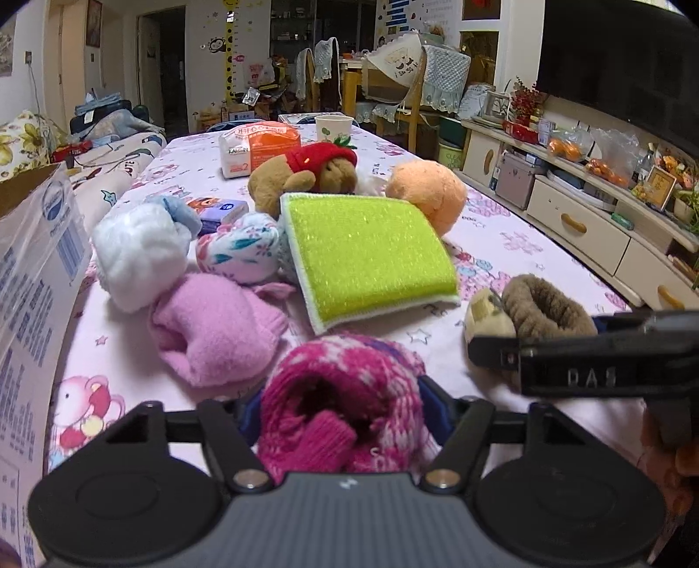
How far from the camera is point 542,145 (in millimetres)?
1055

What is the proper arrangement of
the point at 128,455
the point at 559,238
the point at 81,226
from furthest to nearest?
1. the point at 559,238
2. the point at 81,226
3. the point at 128,455

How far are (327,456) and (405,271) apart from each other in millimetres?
126

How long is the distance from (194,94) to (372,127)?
7.915 feet

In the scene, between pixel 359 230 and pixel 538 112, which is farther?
pixel 538 112

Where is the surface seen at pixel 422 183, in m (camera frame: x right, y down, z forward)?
(0.058, -0.095, 0.237)

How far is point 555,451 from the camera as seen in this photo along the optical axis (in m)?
0.056

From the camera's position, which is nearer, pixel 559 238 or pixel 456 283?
pixel 456 283

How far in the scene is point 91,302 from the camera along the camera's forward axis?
0.635ft

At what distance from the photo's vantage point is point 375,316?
211 millimetres

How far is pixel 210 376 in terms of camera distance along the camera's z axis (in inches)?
5.79

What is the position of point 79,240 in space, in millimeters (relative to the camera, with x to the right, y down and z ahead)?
(-205, -50, 184)

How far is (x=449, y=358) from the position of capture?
18.7 centimetres

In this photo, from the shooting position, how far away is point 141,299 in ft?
0.479

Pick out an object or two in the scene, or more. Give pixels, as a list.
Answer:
- magenta knitted sock (345, 402)

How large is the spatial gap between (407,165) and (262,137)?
0.769ft

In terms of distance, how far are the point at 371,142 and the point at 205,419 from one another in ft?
2.080

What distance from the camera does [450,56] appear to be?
4.230 feet
